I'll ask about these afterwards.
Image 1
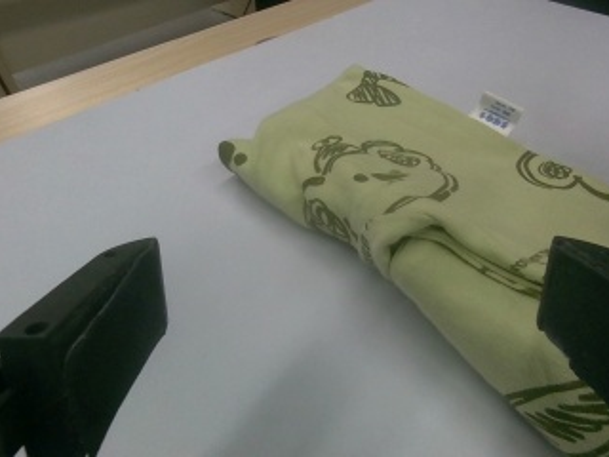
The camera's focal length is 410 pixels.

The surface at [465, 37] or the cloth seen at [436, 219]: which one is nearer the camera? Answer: cloth seen at [436, 219]
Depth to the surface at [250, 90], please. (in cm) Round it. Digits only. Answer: 29
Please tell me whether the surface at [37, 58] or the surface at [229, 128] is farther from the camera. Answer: surface at [37, 58]
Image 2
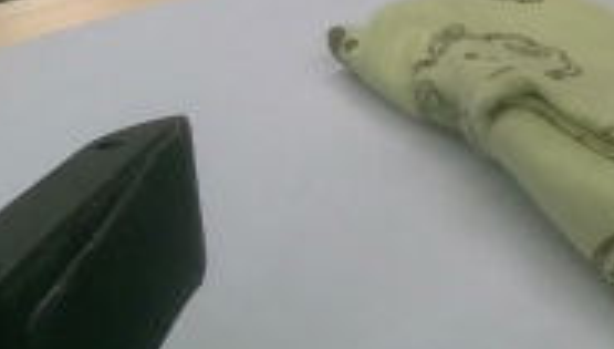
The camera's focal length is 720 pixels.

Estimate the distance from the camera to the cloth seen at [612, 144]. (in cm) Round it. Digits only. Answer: 23
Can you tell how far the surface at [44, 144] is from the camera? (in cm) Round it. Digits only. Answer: 32
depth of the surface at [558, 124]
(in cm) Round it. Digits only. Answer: 24
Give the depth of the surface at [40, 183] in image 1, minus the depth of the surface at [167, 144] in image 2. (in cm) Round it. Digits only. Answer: 13
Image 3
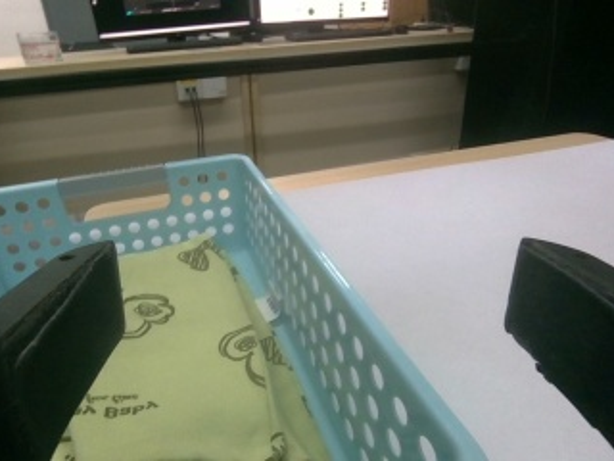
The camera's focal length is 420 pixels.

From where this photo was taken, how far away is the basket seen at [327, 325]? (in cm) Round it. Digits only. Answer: 19
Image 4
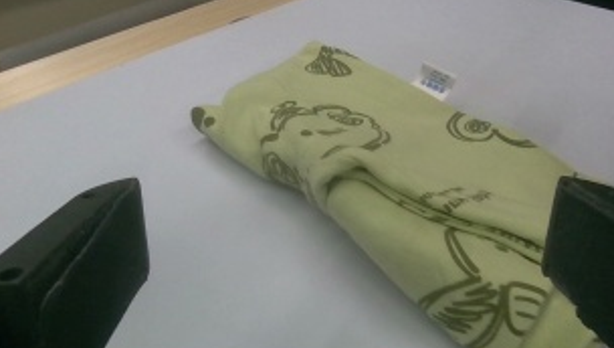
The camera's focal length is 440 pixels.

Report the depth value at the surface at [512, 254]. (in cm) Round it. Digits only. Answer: 17
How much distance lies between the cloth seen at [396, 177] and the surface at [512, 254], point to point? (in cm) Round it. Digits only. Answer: 5
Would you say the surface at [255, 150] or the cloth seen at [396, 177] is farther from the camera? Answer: surface at [255, 150]
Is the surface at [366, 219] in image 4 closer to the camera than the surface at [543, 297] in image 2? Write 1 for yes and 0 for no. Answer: 1
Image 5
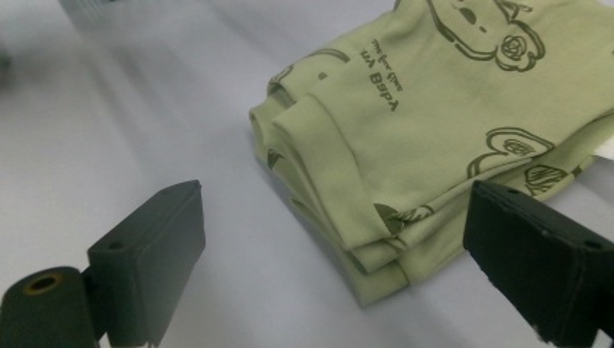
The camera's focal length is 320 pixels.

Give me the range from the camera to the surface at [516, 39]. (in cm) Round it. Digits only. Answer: 18
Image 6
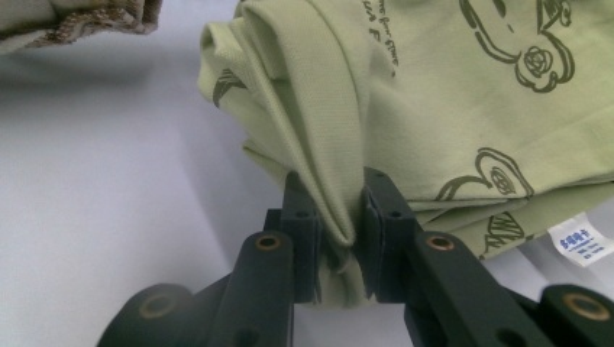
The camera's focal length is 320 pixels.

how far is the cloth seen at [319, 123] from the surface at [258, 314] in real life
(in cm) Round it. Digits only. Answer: 5
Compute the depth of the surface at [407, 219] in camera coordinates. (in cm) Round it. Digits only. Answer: 7
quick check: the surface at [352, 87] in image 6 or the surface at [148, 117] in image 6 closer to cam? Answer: surface at [352, 87] in image 6
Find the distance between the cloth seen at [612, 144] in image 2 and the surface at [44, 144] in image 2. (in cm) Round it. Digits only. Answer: 22
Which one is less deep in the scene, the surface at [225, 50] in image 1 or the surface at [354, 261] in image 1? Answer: surface at [354, 261] in image 1
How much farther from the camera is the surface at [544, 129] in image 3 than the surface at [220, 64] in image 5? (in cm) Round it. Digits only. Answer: 124
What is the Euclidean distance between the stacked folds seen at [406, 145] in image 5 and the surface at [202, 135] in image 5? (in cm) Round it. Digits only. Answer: 13
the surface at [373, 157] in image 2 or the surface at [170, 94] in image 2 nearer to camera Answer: surface at [373, 157] in image 2
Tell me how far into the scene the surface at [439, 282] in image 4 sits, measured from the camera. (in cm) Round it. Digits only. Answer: 17
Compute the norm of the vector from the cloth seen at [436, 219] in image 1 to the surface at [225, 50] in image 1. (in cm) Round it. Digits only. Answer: 32
